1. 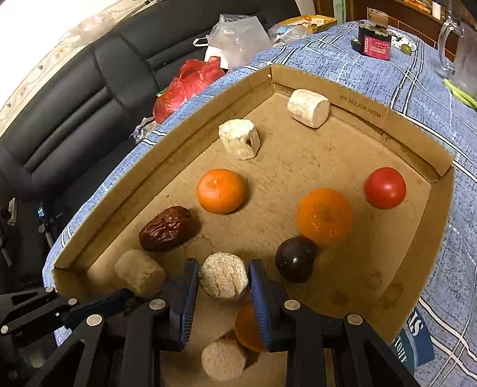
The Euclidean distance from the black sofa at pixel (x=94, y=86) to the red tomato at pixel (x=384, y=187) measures 99.6 cm.
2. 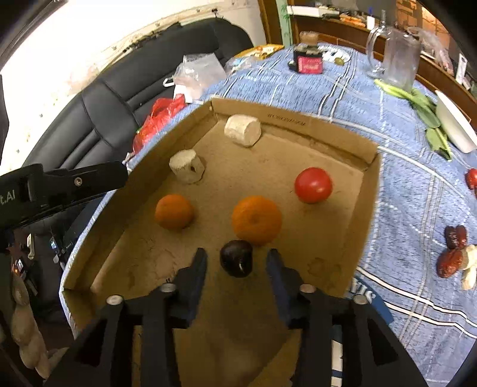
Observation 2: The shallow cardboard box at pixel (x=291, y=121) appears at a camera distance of 16.6 cm.
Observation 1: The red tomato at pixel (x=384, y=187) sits 11.9 cm from the camera.
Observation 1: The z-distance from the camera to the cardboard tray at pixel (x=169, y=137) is 16.6 cm.
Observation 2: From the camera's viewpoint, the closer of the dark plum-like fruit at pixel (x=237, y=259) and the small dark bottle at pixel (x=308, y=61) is the dark plum-like fruit.
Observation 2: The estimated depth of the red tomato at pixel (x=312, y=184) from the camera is 13.3 cm.
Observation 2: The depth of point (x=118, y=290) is 14.4 cm.
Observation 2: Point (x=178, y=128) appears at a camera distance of 18.8 cm.
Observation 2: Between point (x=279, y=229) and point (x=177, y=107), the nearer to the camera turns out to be point (x=279, y=229).
